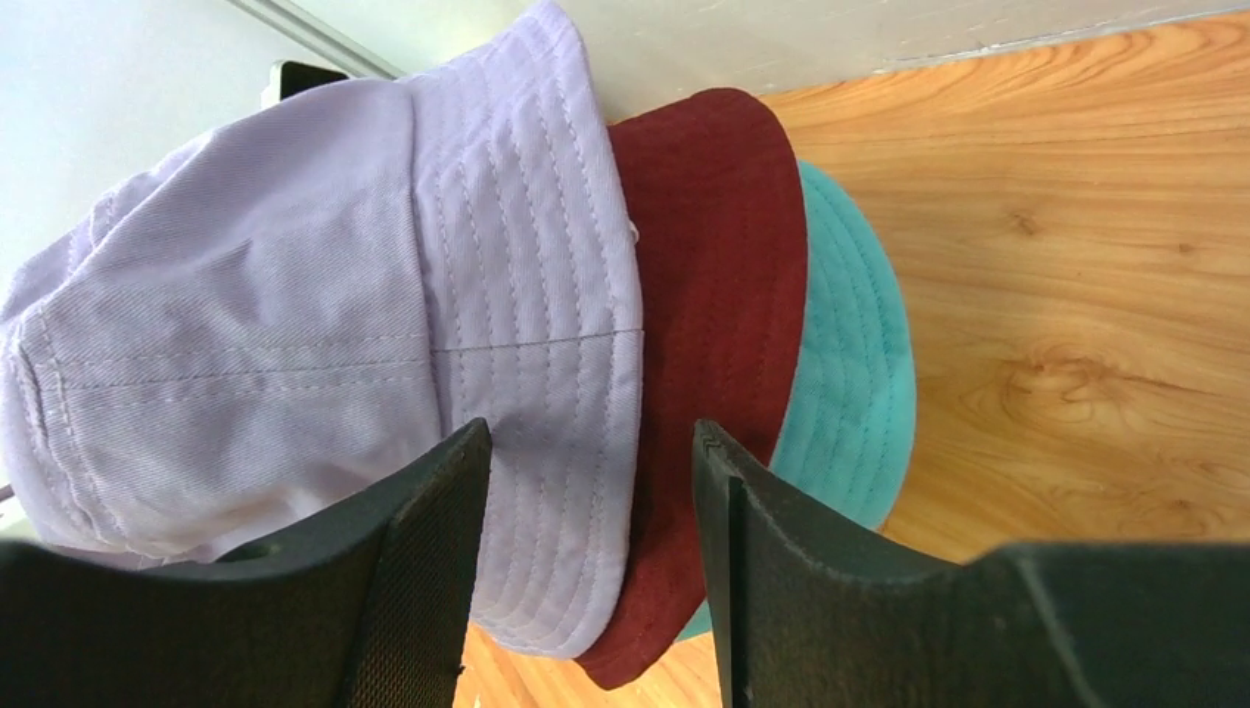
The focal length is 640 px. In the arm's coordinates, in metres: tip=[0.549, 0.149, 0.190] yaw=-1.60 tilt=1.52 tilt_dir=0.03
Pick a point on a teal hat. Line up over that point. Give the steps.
Teal hat: pixel (848, 427)
Spot straight below the gripper: (601, 436)
Gap right in the image ≈ 0.032 m
Gap up in the image ≈ 0.012 m
Image right, in the arm's axes = (cos(yaw), sin(yaw)) = (cos(-1.60), sin(-1.60)) = (-0.029, -1.000)
Image up, in the arm's axes = (-sin(yaw), cos(yaw)) = (1.000, -0.029)
Move = gap right × image right + gap up × image up = 0.032 × (-0.029, -1.000) + 0.012 × (1.000, -0.029) = (0.011, -0.032) m
Target = tip + move = (0.549, 0.149) + (0.011, -0.032) = (0.560, 0.117) m
Length of the move = √(0.011² + (-0.032)²) = 0.034 m
Lined up before the move (within 0.02 m)? 0.034 ≥ 0.02, so no
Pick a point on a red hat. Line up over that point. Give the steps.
Red hat: pixel (705, 155)
Spot straight below the gripper: (601, 436)
Gap right in the image ≈ 0.037 m
Gap up in the image ≈ 0.072 m
Image right, in the arm's axes = (cos(yaw), sin(yaw)) = (cos(-1.60), sin(-1.60)) = (-0.029, -1.000)
Image up, in the arm's axes = (-sin(yaw), cos(yaw)) = (1.000, -0.029)
Move = gap right × image right + gap up × image up = 0.037 × (-0.029, -1.000) + 0.072 × (1.000, -0.029) = (0.071, -0.039) m
Target = tip + move = (0.549, 0.149) + (0.071, -0.039) = (0.620, 0.110) m
Length of the move = √(0.071² + (-0.039)²) = 0.081 m
Lined up before the move (within 0.02 m)? 0.081 ≥ 0.02, so no
